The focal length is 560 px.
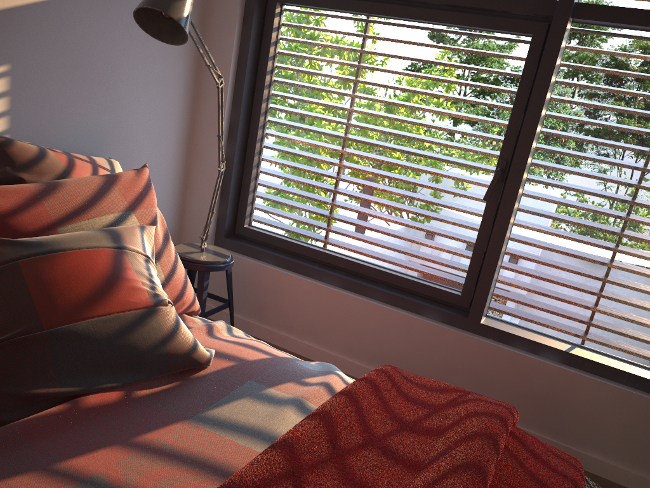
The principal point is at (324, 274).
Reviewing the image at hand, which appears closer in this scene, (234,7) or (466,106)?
(466,106)

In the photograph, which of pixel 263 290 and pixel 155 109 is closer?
pixel 155 109

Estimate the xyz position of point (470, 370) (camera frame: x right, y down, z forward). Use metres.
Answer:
(0.68, 0.45, 2.62)

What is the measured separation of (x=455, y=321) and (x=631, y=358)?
2.51ft

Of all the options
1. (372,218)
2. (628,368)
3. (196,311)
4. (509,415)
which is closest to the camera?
(509,415)

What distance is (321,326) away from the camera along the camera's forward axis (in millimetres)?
2936

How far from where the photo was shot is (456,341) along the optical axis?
2.62 meters

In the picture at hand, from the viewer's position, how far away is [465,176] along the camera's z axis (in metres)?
2.63

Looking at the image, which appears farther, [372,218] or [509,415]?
[372,218]

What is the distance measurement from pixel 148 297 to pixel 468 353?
160cm

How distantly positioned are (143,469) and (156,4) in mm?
1484

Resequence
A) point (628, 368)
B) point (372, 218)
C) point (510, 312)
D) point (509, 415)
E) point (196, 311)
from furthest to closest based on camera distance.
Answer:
point (372, 218), point (510, 312), point (628, 368), point (196, 311), point (509, 415)

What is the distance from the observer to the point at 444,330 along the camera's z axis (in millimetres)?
2640

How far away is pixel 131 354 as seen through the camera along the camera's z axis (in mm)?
1441

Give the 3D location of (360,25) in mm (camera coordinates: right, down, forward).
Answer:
(170, -1206, 2716)

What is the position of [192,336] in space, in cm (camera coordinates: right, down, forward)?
(-38, 17, 160)

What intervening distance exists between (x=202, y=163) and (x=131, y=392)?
6.13 ft

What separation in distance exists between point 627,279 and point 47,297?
223cm

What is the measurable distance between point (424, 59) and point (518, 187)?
754mm

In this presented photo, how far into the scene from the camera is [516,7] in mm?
2343

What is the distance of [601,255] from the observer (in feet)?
7.99

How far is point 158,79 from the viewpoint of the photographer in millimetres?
2719

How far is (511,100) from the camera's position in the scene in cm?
248
